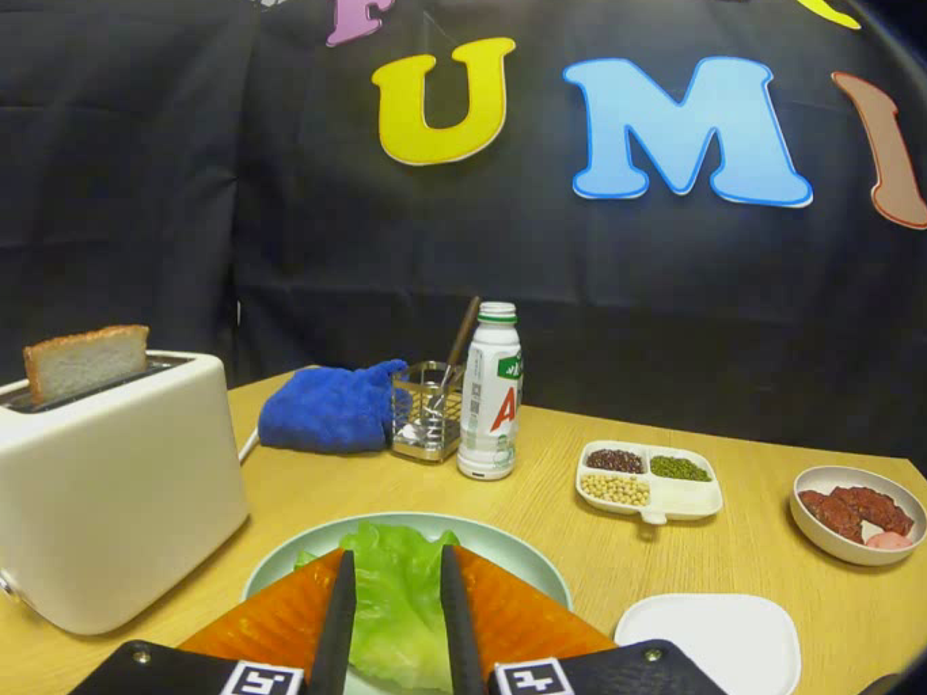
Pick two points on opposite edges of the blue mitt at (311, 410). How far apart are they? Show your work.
True size ≈ 16.2 cm
Edge pixels: (259, 415), (389, 404)
Size in the image = √((389 - 259)² + (415 - 404)²) = 130 px
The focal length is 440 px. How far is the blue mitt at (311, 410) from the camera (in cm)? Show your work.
Distance from the camera = focal length · true size / size in the image = 440 · 16.2 / 130 = 54.8 cm
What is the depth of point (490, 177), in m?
0.630
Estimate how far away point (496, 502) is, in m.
0.413
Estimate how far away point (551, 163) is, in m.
0.565
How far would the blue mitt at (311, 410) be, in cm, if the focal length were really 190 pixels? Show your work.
Distance from the camera = focal length · true size / size in the image = 190 · 16.2 / 130 = 23.7 cm
